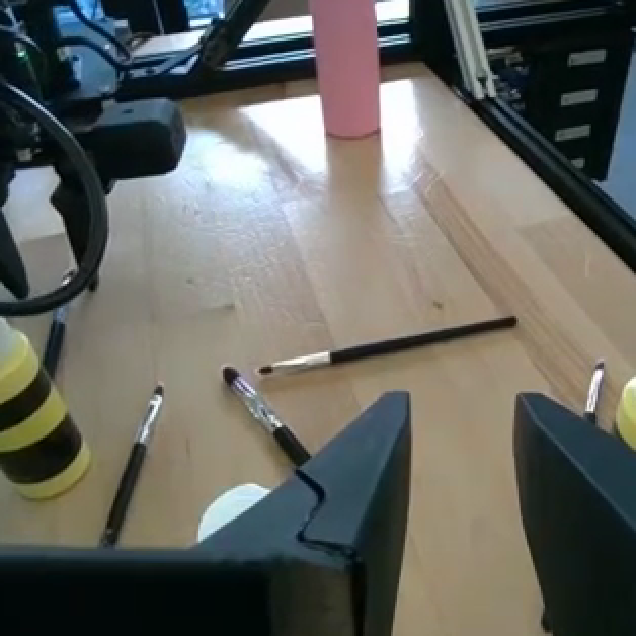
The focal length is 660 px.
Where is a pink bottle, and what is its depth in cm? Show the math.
Location: (337, 35)
Opposite edges: (315, 37), (375, 34)
Apparent size = sqrt((375 - 315)^2 + (37 - 34)^2) = 60 px
Physical size: about 4.6 cm
Depth = focal length * physical size / apparent size = 660 * 4.6 / 60 = 50.6 cm
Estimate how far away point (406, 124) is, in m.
0.56
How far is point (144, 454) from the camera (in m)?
0.30
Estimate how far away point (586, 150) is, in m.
0.78
